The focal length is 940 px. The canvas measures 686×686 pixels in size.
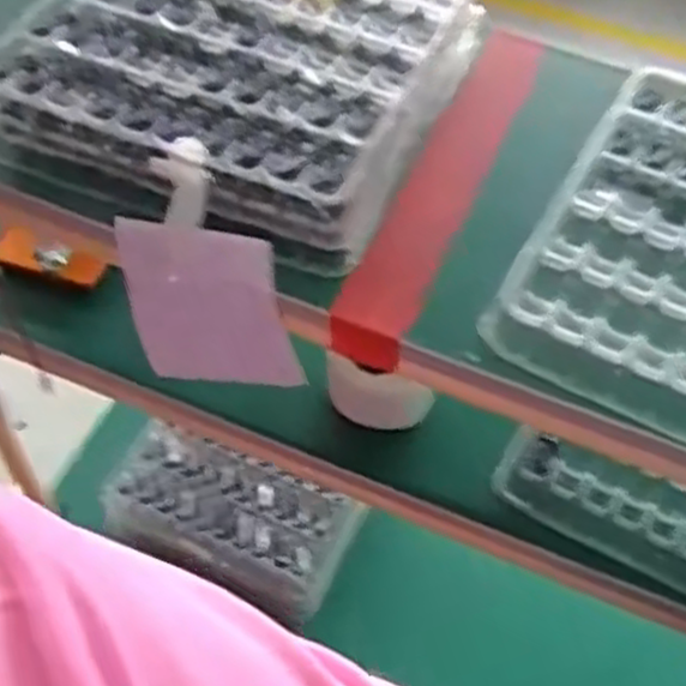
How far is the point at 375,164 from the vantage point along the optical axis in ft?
1.84

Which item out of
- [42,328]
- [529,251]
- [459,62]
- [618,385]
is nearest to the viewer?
[618,385]

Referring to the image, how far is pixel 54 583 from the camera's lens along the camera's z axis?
17.5cm

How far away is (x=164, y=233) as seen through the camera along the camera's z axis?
1.862ft

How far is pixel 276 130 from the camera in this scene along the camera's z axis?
1.872ft

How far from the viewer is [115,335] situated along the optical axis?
0.73 metres

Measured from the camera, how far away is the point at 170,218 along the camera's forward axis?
56.9 cm

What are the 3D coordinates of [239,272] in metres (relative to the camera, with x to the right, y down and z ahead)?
(-0.063, -0.043, 0.581)

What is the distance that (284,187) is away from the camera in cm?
54.0

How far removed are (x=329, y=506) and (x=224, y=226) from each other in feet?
1.79

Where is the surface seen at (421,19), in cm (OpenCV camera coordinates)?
(5.4, -22.1, 64.9)

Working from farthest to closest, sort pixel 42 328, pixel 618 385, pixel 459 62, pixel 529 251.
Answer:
pixel 42 328 > pixel 459 62 > pixel 529 251 > pixel 618 385

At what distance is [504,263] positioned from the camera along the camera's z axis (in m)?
0.56

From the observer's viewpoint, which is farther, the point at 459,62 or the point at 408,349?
the point at 459,62

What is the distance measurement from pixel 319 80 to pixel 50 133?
0.17m

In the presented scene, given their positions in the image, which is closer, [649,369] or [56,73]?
[649,369]

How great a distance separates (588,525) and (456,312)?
0.22 m

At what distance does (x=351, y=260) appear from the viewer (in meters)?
0.56

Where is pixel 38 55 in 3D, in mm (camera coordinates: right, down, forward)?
(-190, -179, 602)

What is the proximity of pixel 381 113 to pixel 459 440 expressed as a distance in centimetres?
24.7

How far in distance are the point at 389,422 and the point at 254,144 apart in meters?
0.24

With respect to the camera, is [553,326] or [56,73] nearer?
[553,326]

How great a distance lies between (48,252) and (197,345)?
17.7 cm
